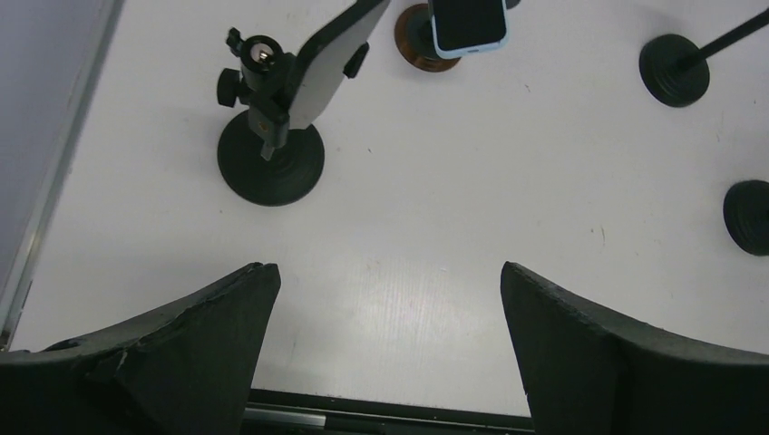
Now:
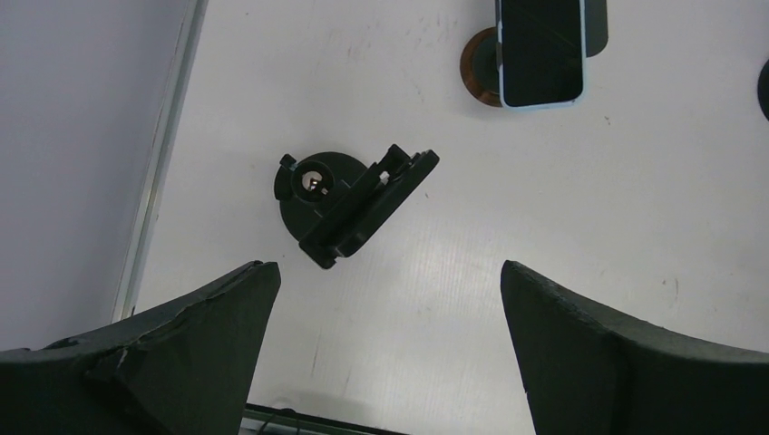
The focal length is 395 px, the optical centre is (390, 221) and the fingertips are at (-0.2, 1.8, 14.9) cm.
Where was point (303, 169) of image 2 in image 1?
[252, 41]
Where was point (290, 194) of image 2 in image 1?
[237, 81]
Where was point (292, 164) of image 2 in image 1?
[239, 41]
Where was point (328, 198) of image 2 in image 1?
[279, 67]
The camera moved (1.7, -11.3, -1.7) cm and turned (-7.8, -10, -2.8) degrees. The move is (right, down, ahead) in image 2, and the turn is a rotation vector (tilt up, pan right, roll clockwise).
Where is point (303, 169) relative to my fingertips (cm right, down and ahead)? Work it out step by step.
Match in image 1: (252, 41)
Lens distortion: small
Without the rotation = (252, 41) rotated by (7.8, 10, 2.8) degrees = (329, -24)
Disparity in y = -24 - 169 = -193 px
Pixels from centre = -24 - 221 = -245 px
Depth = (focal length * move down - pixels from centre * move ahead) / disparity = (395 * (-11.3) - (-245) * (-1.7)) / (-193) = (-4463.5 - 416.5) / (-193) = -4880 / (-193) = 25.3 cm
Right of the camera = (x - centre x) * depth / focal length = (303 - 390) * 25.3 / 395 = -5.6 cm
Down from the camera = (y - centre y) * depth / focal length = (169 - 221) * 25.3 / 395 = -3.3 cm
Offset = (right, down, depth) - fingertips = (-5.6, -3.3, 25.3) - (-0.2, 1.8, 14.9) = (-5.4, -5.1, 10.4) cm
Between the fingers? no
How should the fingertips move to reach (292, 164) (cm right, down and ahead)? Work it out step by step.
Match in image 1: (239, 41)
Lens distortion: small
Without the rotation = (239, 41) rotated by (7.8, 10, 2.8) degrees = (316, -23)
Disparity in y = -23 - 164 = -187 px
Pixels from centre = -23 - 221 = -244 px
Depth = (focal length * move down - pixels from centre * move ahead) / disparity = (395 * (-11.3) - (-244) * (-1.7)) / (-187) = (-4463.5 - 414.8) / (-187) = -4878.3 / (-187) = 26.1 cm
Right of the camera = (x - centre x) * depth / focal length = (292 - 390) * 26.1 / 395 = -6.5 cm
Down from the camera = (y - centre y) * depth / focal length = (164 - 221) * 26.1 / 395 = -3.8 cm
Offset = (right, down, depth) - fingertips = (-6.5, -3.8, 26.1) - (-0.2, 1.8, 14.9) = (-6.3, -5.6, 11.2) cm
Between the fingers? no
